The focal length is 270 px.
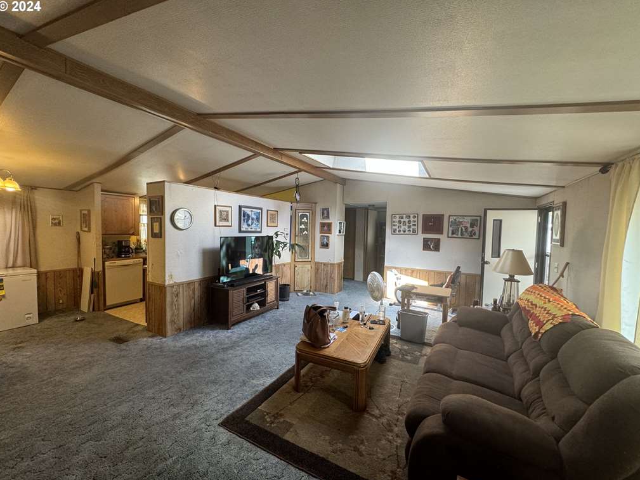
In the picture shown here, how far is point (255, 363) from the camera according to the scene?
3129 millimetres

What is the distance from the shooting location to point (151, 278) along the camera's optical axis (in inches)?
158

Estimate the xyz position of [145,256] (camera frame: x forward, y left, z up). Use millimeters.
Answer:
(5611, 3571, -339)

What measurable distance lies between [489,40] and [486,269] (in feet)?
17.1

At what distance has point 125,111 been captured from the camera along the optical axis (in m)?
2.53

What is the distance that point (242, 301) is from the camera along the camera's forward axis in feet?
14.6

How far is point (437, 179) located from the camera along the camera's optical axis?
4450 millimetres

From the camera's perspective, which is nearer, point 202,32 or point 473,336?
point 202,32

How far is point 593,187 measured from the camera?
260 centimetres

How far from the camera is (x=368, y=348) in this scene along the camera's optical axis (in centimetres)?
259

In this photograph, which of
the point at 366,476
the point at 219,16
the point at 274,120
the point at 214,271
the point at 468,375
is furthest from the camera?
the point at 214,271

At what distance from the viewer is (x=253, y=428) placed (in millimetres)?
2096

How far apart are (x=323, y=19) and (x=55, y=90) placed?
229cm

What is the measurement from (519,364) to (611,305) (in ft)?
2.59

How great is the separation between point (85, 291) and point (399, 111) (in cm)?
587

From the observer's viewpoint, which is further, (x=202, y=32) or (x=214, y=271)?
(x=214, y=271)

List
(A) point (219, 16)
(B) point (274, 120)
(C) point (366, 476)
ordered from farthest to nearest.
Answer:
(B) point (274, 120) > (C) point (366, 476) > (A) point (219, 16)

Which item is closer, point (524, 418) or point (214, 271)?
point (524, 418)

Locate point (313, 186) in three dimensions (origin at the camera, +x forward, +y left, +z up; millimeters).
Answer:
(6754, 173, 1308)

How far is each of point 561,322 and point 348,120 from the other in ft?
7.38

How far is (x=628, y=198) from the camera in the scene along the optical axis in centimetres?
197

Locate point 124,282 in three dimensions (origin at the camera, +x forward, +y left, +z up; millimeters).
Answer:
(5139, 3678, -799)

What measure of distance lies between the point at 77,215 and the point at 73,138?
2836 mm
